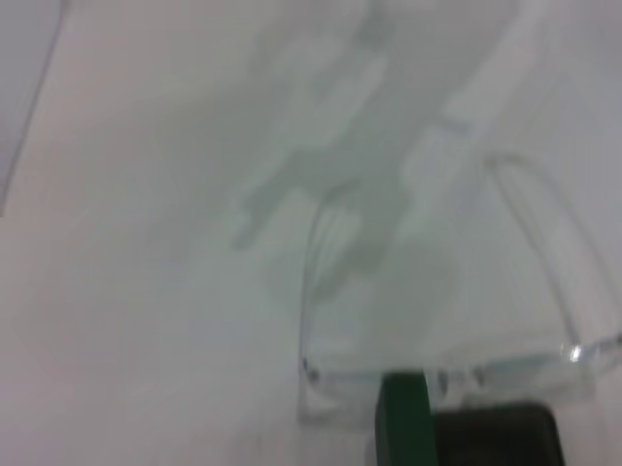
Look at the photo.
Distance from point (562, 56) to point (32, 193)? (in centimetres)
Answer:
38.2 centimetres
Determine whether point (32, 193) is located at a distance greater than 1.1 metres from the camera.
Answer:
nope
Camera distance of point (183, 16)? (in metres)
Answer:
0.507 metres
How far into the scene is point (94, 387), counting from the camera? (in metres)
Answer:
0.349 metres
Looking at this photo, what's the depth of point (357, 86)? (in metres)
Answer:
0.402 metres
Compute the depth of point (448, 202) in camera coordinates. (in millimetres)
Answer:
335 millimetres
